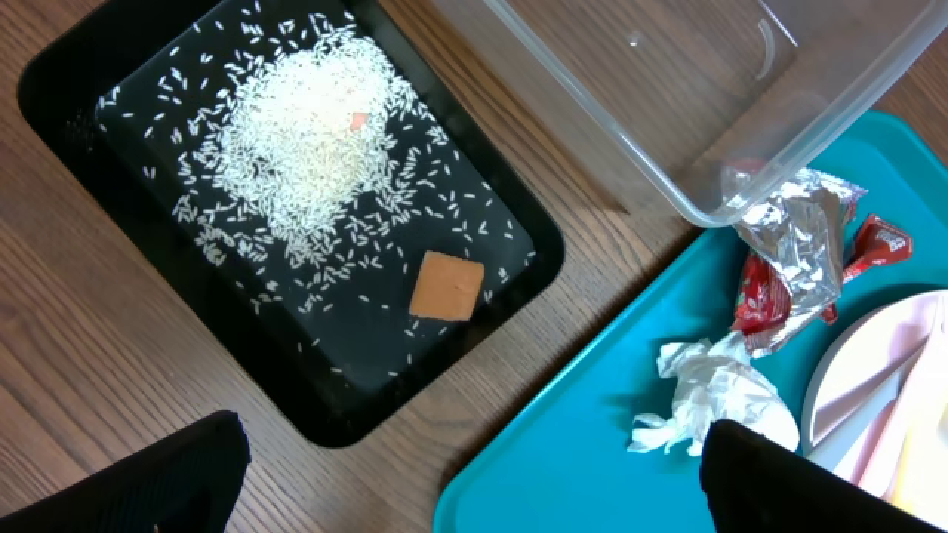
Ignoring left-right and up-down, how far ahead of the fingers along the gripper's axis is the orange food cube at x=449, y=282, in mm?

The orange food cube at x=449, y=282: 182mm.

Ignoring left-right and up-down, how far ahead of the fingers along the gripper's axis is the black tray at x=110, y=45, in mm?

The black tray at x=110, y=45: 226mm.

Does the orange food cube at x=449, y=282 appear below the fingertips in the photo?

No.

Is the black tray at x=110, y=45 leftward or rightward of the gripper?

I'd say left.

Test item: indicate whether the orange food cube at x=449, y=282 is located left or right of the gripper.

Easy: left.

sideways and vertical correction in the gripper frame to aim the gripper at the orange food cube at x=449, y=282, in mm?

You'd move 15mm left and 61mm down.

